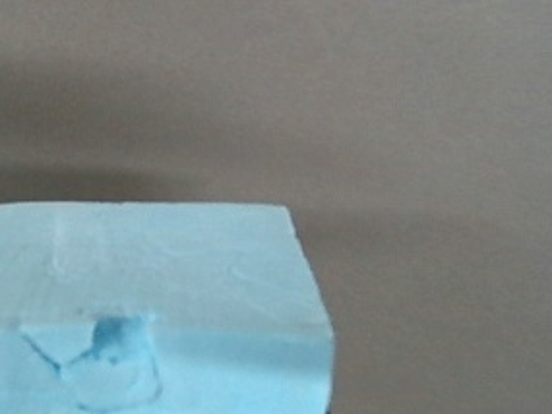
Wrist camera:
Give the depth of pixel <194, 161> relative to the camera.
24.6 centimeters.
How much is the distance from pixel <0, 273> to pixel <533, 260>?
19.8 centimeters.
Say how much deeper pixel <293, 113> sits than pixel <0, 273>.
12.0 centimeters.
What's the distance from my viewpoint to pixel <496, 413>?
28.8 centimeters.
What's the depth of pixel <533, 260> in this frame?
27.1 centimeters.
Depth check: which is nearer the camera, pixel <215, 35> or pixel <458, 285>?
Pixel <215, 35>.
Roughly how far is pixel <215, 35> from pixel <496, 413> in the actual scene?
16.9 centimeters.
